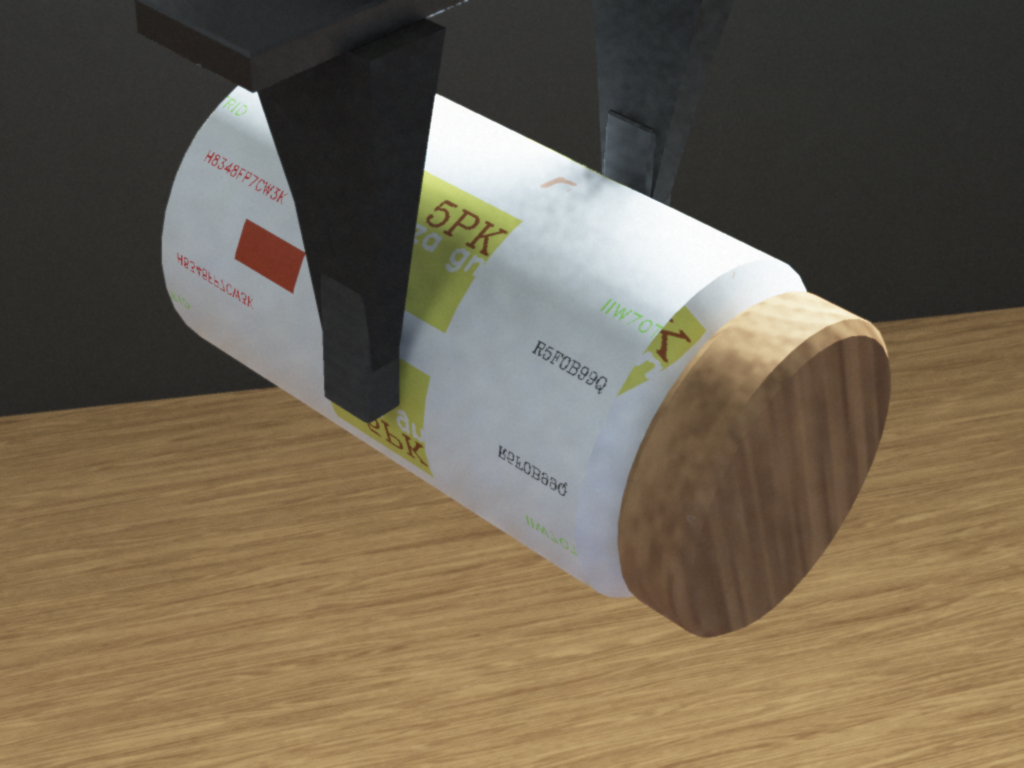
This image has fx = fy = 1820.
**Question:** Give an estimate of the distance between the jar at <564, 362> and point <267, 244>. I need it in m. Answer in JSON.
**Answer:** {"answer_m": 0.07}

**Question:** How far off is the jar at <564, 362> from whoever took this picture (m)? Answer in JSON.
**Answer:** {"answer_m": 0.29}

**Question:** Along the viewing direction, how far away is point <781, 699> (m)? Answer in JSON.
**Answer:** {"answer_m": 2.08}

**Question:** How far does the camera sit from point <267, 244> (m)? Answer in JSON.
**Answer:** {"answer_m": 0.32}

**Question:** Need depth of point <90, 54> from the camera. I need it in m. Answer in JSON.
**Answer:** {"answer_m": 2.56}

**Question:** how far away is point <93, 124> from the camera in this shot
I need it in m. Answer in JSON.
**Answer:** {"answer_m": 2.60}

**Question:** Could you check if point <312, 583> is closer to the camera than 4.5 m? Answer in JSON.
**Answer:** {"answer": true}

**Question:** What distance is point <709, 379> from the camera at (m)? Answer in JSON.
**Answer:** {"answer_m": 0.28}

